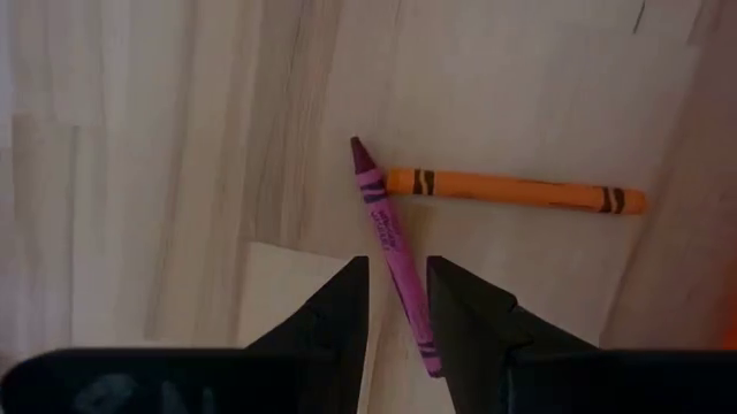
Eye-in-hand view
Is the orange crayon at 594,199 within 35 millimeters of the gripper's line of approach?
=> No
how much distance between gripper fingers and the magenta crayon at 397,254
I need it in mm. Just the number.
=> 21
